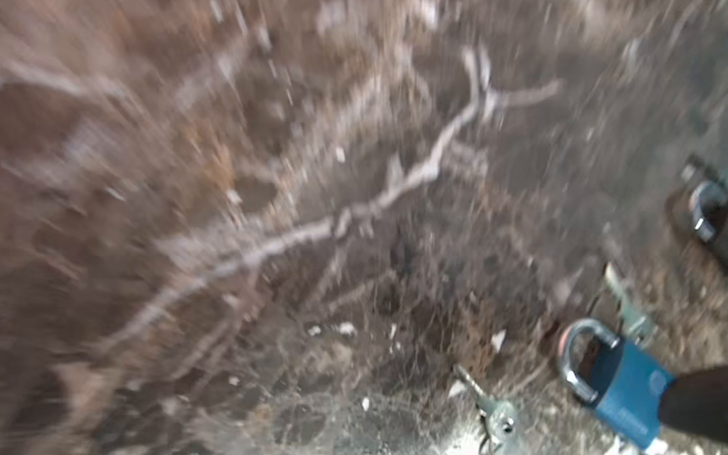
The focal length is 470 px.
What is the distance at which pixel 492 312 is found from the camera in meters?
0.206

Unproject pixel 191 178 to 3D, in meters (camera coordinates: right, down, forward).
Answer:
(-0.064, -0.016, 0.179)

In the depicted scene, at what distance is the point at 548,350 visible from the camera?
21.1cm

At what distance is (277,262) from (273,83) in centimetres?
6.8

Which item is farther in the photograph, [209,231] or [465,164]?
[465,164]

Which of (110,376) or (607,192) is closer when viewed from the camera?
(110,376)

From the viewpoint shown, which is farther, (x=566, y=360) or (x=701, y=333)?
(x=701, y=333)

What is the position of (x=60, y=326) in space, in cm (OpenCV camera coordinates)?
(-10.2, 3.2, 15.8)

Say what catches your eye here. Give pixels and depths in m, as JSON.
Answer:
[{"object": "key", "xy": [497, 418], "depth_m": 0.196}]

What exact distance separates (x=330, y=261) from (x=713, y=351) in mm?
212

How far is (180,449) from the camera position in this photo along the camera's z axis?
0.162 metres

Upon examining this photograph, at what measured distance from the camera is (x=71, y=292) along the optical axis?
0.161 meters

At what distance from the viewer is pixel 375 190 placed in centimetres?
20.0

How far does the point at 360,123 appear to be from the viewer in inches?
7.98

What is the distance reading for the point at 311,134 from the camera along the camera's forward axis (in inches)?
7.70

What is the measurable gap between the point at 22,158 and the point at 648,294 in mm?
276

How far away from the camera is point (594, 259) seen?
227 millimetres

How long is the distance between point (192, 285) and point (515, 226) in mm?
142
